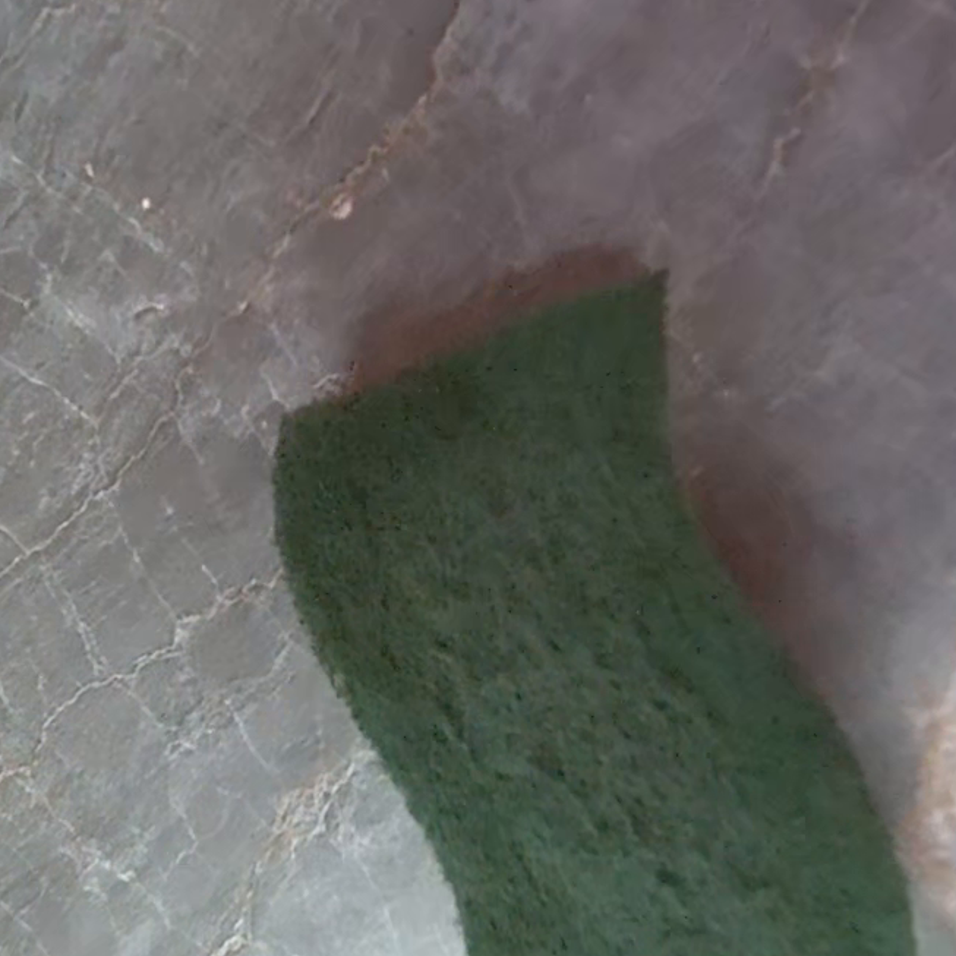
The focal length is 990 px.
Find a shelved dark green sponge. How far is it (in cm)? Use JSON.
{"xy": [618, 763], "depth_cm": 15.2}
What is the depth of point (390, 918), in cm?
18.9
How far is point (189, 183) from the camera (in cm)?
19.0
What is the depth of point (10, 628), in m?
0.211
